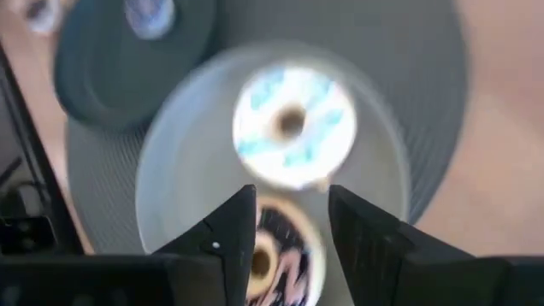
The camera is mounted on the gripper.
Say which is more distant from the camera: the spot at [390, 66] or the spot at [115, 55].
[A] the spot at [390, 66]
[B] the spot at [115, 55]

[B]

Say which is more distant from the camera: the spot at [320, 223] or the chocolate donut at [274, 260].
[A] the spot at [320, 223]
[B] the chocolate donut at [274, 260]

[A]

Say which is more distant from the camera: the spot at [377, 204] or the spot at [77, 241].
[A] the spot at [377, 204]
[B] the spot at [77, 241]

[B]

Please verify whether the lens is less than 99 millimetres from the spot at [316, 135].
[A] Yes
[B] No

[B]

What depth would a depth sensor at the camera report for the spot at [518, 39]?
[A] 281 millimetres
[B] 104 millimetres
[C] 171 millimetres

[C]

